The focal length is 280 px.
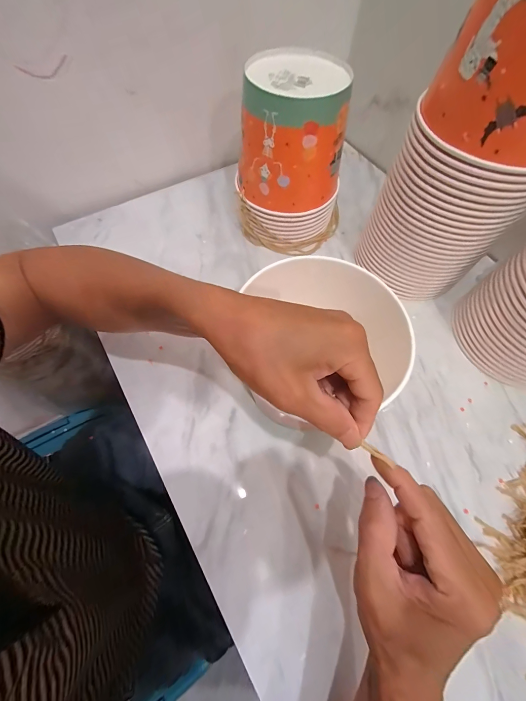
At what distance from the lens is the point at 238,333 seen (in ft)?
0.57

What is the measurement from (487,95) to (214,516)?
0.46 metres

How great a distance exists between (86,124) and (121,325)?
14.62 inches

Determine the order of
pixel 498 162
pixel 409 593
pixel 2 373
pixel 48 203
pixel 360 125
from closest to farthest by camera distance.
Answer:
pixel 409 593, pixel 498 162, pixel 2 373, pixel 48 203, pixel 360 125

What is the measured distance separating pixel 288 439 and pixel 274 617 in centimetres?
16.4

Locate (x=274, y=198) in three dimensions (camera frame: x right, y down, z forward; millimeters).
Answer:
(16, -219, 407)

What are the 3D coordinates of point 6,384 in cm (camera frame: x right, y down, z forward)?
(-42.6, 5.7, 46.9)

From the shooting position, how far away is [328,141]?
34.9 cm

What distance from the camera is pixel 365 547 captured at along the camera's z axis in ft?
0.61

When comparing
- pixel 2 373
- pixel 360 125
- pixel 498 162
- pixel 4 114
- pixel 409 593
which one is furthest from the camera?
pixel 360 125

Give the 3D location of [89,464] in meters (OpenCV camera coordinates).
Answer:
(-0.268, 0.177, 0.438)

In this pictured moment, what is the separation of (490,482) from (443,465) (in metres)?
0.05

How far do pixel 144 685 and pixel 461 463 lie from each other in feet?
1.76

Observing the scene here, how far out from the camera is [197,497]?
1.030 feet

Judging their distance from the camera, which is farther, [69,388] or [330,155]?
[69,388]

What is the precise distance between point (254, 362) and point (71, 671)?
0.26 m

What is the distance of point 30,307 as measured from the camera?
25.8cm

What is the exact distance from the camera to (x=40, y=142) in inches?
16.52

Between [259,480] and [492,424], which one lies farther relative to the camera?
[492,424]

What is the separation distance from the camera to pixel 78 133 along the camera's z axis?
0.43 m

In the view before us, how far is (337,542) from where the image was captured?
29.2 centimetres

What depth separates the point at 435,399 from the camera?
1.215ft

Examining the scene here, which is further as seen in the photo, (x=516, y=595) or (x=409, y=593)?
(x=516, y=595)
